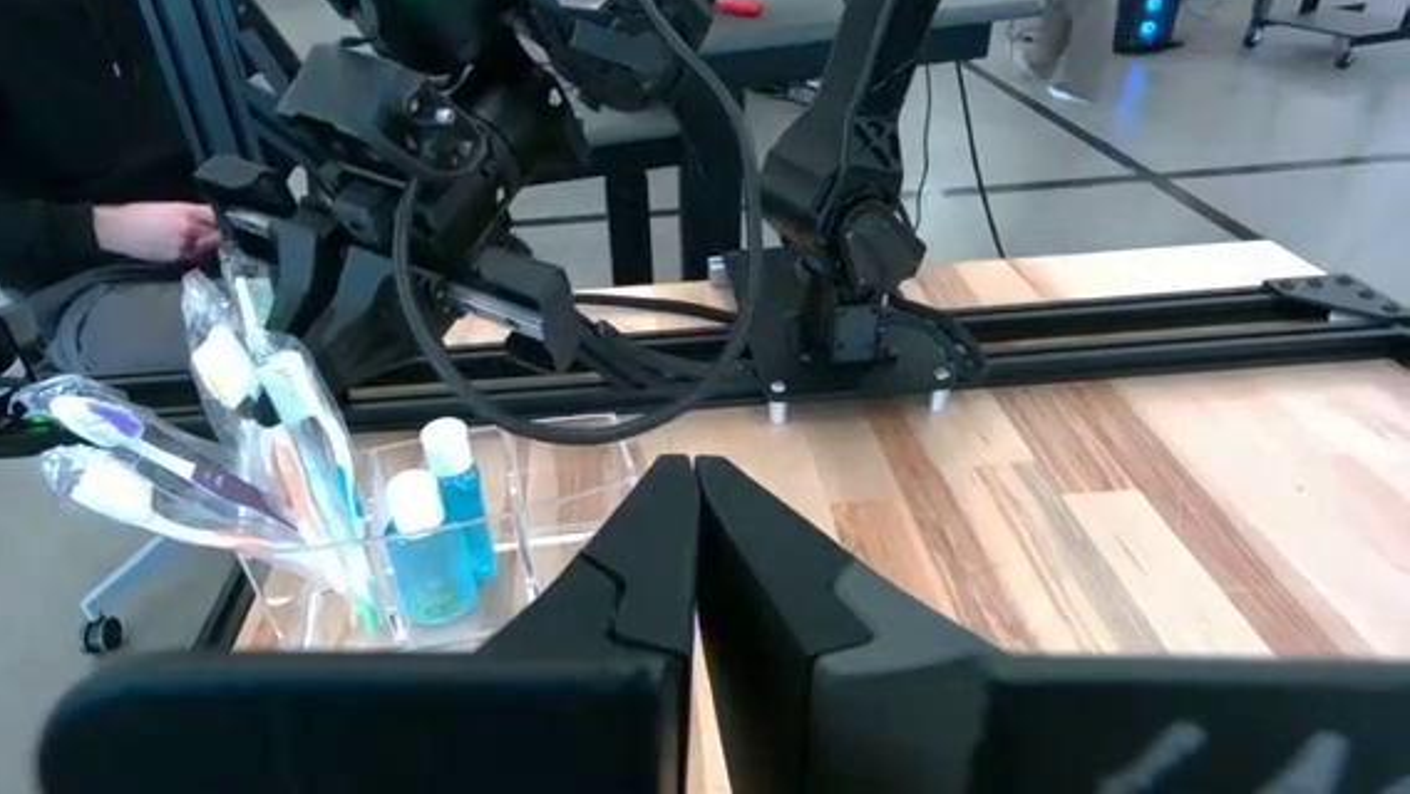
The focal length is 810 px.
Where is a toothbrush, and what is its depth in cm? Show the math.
Location: (105, 423)
Edges: (54, 401), (261, 491)
Size in the image = sqrt((261 - 54)^2 + (491 - 401)^2) = 226 px
Real size: about 9.0 cm
Depth = focal length * real size / size in the image = 810 * 9.0 / 226 = 32.3 cm
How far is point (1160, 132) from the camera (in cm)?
324.7
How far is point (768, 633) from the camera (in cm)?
6.9
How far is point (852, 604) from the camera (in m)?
0.07
